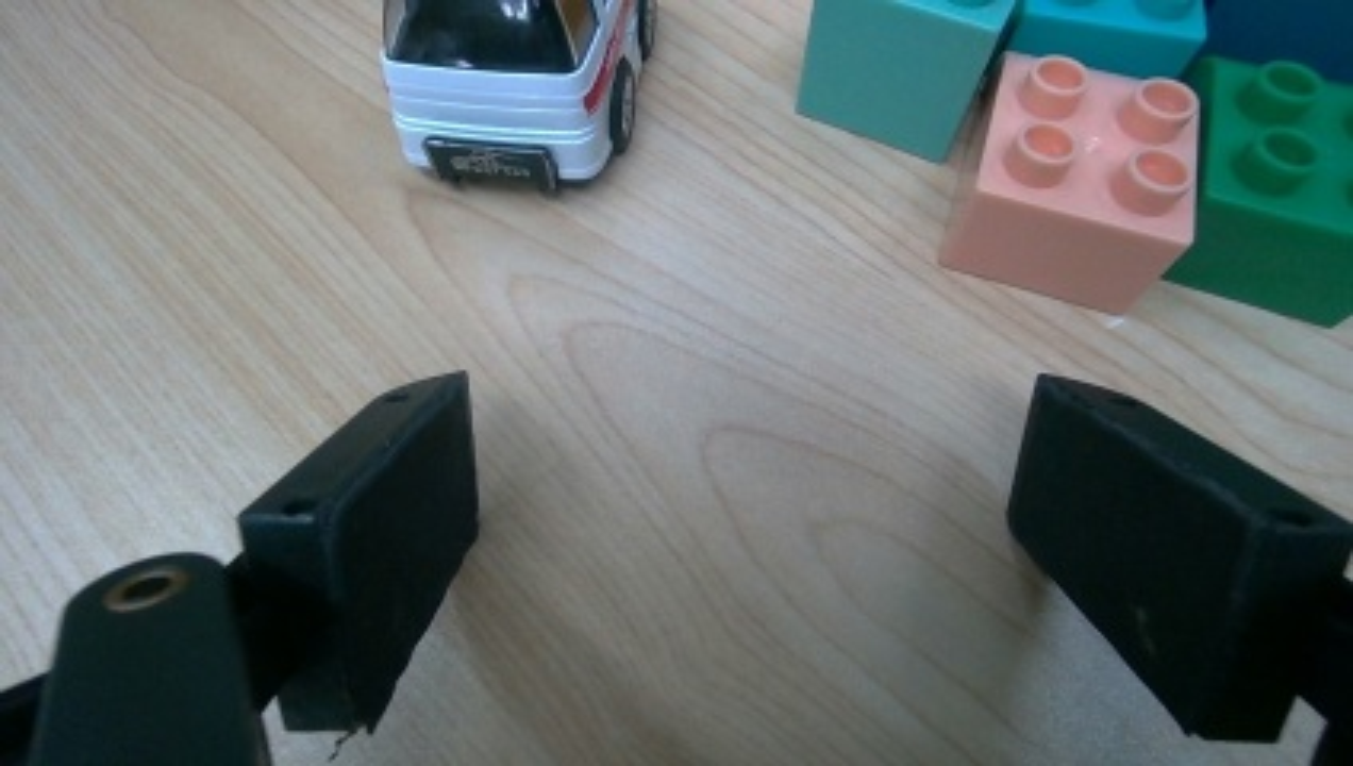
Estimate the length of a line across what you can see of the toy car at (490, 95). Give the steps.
Actual size ≈ 4.4 cm
Edge pixels: (390, 95), (636, 95)
Size in the image = 636 − 390 = 246 px
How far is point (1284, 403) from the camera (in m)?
0.109
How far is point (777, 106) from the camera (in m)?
0.143
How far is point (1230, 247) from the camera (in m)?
0.111
